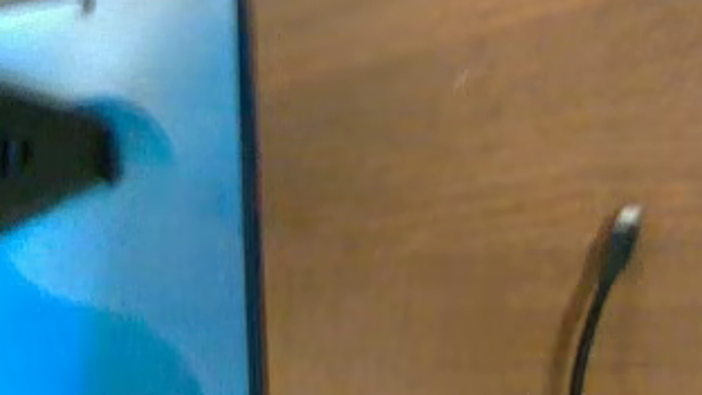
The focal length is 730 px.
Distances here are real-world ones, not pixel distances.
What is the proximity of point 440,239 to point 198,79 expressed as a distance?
0.20 metres

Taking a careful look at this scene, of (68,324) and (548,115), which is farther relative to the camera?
(548,115)

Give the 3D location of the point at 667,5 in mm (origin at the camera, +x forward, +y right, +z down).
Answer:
(315, 129, -79)

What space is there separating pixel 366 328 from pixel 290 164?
0.10m

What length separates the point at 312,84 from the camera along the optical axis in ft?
1.31

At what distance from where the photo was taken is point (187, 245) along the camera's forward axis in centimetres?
14.8

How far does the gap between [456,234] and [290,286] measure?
3.56 inches

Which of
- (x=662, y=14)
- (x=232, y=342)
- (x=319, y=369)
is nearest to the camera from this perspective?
(x=232, y=342)

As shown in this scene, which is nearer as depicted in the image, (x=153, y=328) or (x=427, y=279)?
(x=153, y=328)

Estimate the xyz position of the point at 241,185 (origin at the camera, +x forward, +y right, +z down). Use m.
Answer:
(0.149, -0.023, -0.002)

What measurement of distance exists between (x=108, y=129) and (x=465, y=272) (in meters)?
0.20

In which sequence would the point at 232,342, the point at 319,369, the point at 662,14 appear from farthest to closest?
the point at 319,369 → the point at 662,14 → the point at 232,342

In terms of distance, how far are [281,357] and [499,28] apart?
190 millimetres

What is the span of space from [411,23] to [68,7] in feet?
0.79

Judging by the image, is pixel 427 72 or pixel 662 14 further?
pixel 427 72

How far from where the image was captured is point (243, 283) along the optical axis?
0.14m

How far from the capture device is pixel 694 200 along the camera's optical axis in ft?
0.94

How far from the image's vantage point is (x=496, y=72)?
0.34m

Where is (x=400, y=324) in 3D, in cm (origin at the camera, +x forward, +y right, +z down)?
(33.2, 2.2, 5.8)

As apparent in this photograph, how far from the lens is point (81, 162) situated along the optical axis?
0.15 m

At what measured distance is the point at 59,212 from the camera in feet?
0.51

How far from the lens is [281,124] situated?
403mm

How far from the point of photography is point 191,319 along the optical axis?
0.473 feet
